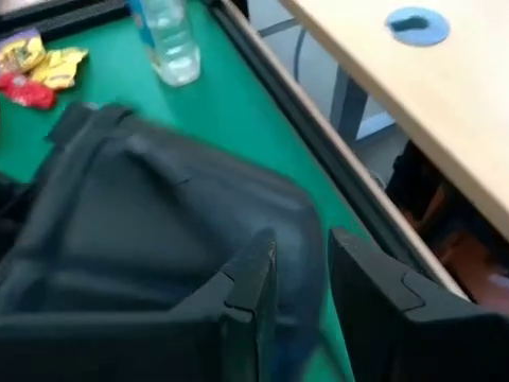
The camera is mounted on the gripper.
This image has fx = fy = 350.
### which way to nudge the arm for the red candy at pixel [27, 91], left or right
Left

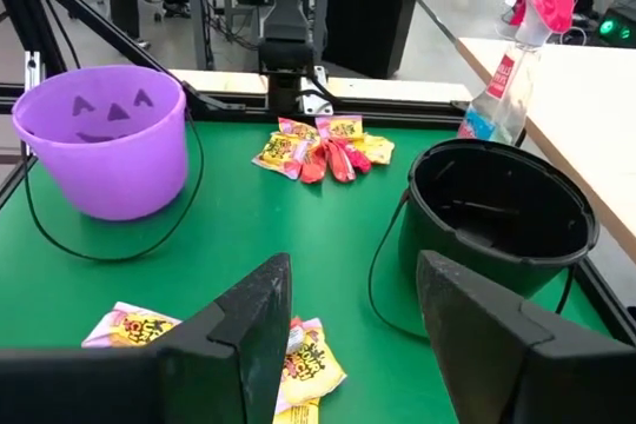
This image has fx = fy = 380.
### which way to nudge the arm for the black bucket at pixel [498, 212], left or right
Right

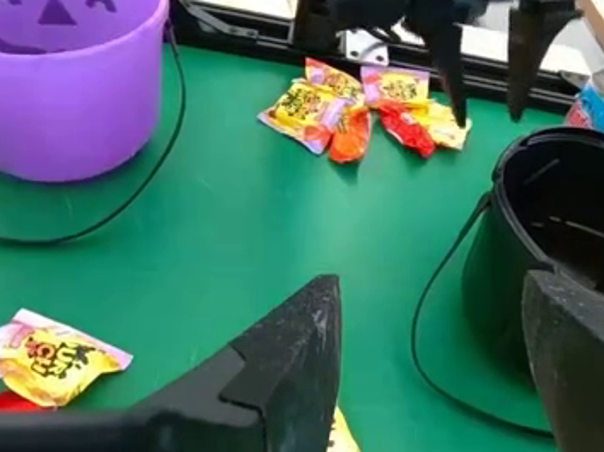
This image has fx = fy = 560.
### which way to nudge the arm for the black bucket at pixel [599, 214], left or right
Right

